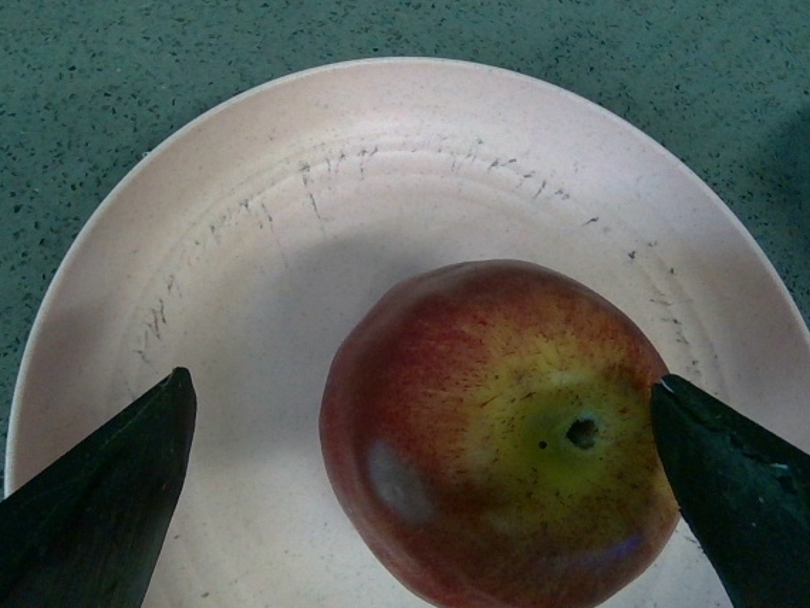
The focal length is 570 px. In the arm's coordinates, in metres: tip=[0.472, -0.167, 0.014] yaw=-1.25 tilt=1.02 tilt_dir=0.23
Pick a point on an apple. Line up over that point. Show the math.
Apple: pixel (495, 469)
Where the gripper would land: (414, 395)
Offset right in the image: about 0.014 m
Offset up in the image: about -0.013 m
Image right, in the arm's axes = (cos(yaw), sin(yaw)) = (cos(-1.25), sin(-1.25)) = (0.315, -0.949)
Image up, in the arm's axes = (-sin(yaw), cos(yaw)) = (0.949, 0.315)
Move = offset right * image right + offset up * image up = 0.014 * (0.315, -0.949) + (-0.013) * (0.949, 0.315) = (-0.008, -0.017) m
Goal = tip + move = (0.472, -0.167) + (-0.008, -0.017) = (0.464, -0.184) m
Length of the move = sqrt((-0.008)^2 + (-0.017)^2) = 0.019 m
Lined up already (within 0.02 m)? 0.019 < 0.02, so yes
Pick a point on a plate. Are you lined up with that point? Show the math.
Plate: pixel (229, 263)
Where the gripper would land: (414, 395)
Offset right in the image: about -0.042 m
Offset up in the image: about 0.057 m
Image right, in the arm's axes = (cos(yaw), sin(yaw)) = (cos(-1.25), sin(-1.25)) = (0.315, -0.949)
Image up, in the arm's axes = (-sin(yaw), cos(yaw)) = (0.949, 0.315)
Move = offset right * image right + offset up * image up = -0.042 * (0.315, -0.949) + 0.057 * (0.949, 0.315) = (0.041, 0.058) m
Goal = tip + move = (0.472, -0.167) + (0.041, 0.058) = (0.513, -0.109) m
Length of the move = sqrt(0.041^2 + 0.058^2) = 0.071 m
Lined up (within 0.02 m)? 0.071 >= 0.02, so no
